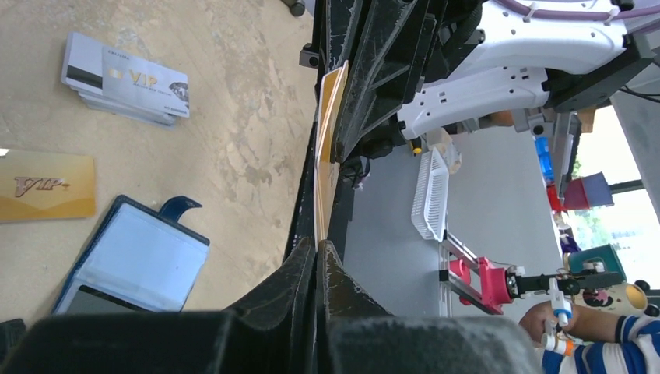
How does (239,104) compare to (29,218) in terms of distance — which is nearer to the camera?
(29,218)

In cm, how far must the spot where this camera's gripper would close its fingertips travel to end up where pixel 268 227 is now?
31.5

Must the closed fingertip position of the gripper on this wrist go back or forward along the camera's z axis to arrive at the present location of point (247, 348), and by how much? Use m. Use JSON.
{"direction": "back", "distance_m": 0.107}

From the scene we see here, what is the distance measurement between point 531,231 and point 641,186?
804 mm

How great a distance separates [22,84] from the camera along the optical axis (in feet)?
0.898

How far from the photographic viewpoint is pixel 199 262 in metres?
0.345

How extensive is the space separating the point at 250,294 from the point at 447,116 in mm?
446

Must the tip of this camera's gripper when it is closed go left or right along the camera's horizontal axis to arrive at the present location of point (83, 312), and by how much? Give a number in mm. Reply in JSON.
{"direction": "left", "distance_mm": 188}

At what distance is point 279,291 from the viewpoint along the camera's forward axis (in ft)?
0.279

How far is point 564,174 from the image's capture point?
660 mm

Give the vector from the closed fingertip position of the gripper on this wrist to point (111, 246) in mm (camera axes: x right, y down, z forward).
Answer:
(-186, 25, 139)

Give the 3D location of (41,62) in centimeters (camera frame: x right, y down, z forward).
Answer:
(-25.6, -11.1, 28.8)

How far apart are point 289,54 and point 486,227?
7.627ft

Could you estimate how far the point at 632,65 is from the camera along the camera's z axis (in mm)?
344

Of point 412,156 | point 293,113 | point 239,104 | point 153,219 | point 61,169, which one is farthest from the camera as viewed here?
point 412,156

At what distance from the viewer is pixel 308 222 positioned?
51.8 cm

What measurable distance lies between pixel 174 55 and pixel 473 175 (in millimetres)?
2678

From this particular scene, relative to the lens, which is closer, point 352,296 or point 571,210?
point 352,296

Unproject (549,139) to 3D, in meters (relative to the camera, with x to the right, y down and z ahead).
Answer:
(0.538, -0.126, 0.832)

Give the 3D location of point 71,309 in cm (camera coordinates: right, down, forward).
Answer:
(-20.0, 9.0, 25.0)

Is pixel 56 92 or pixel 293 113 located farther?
pixel 293 113

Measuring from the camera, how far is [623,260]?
2.244 meters

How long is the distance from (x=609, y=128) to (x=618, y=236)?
829mm

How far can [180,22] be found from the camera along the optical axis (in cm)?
41.4

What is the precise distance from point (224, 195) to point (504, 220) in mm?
2494

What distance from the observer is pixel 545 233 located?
91.84 inches

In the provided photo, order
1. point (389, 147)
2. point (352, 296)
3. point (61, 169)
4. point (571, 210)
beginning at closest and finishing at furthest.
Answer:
1. point (352, 296)
2. point (61, 169)
3. point (389, 147)
4. point (571, 210)
